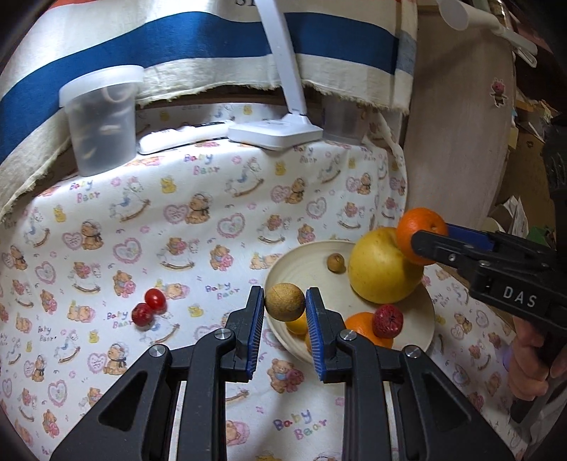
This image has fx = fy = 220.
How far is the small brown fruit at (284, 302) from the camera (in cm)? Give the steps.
Physical size ≈ 2.2 cm
Endpoints: (284, 282), (284, 321)
Size in the image = 321 - 282 = 39 px
Depth = focal length · physical size / size in the image = 220 · 2.2 / 39 = 12.4 cm
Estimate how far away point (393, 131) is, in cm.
35.6
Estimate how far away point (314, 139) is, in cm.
29.5
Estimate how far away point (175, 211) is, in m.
0.216
